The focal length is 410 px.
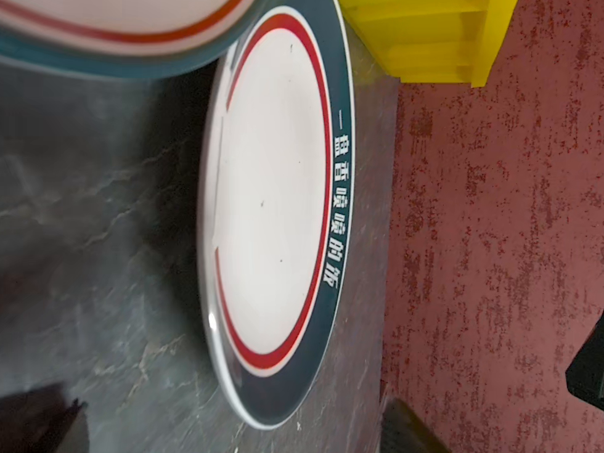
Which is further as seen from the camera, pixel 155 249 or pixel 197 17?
pixel 155 249

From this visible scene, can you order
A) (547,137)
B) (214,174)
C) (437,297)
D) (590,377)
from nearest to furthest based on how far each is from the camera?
1. (214,174)
2. (590,377)
3. (547,137)
4. (437,297)

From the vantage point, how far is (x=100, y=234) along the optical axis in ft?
0.312

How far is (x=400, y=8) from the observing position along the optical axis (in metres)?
0.249

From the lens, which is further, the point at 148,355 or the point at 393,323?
the point at 393,323

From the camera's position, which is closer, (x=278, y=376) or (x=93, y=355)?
(x=93, y=355)

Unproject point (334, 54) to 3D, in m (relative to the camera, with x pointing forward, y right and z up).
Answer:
(0.219, 0.016, 0.085)

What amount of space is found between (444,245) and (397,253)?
0.227 feet

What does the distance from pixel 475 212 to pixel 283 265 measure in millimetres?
532

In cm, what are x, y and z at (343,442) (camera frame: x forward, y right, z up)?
(42.1, 3.5, -18.8)

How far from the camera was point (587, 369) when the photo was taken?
0.298m

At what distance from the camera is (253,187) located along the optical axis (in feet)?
0.529

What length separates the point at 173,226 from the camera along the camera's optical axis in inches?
4.85

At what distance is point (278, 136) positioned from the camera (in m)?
0.181

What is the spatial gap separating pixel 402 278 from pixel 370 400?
0.205 m

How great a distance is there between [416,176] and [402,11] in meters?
0.448

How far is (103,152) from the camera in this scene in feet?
0.305

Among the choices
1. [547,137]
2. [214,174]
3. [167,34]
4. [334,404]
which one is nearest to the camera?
[167,34]

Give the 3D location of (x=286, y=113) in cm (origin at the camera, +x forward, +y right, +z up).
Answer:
(18.9, -0.8, 4.9)

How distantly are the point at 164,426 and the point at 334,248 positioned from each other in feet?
0.503

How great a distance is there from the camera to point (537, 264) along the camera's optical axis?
653mm

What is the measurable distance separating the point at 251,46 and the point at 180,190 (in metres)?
0.055

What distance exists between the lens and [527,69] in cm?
62.0
